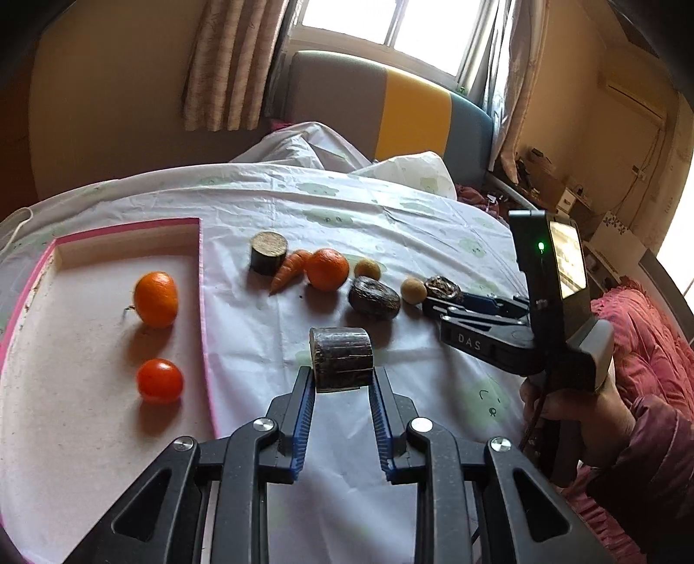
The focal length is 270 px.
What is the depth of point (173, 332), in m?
0.17
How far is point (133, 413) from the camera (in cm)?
11.5
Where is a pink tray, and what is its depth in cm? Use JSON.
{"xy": [130, 229], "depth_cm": 19.7}
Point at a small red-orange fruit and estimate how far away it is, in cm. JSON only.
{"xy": [159, 381], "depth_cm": 11.8}
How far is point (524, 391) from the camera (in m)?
0.16
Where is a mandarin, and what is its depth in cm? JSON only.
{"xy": [156, 298], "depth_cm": 14.4}
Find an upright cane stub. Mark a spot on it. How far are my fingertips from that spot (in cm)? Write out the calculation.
Where the fingertips would meet: pixel (340, 372), depth ≈ 13.1 cm
Upright cane stub: pixel (269, 253), depth ≈ 22.3 cm
Ahead = object depth − fingertip depth = 22.3 − 13.1 = 9.2 cm
Right of the fingertips ≈ -6.2 cm
Down from the fingertips ≈ -7.8 cm
Straight-line distance = √(ahead² + right² + down²) = √(9.2² + (-6.2)² + (-7.8)²) = 13.6 cm
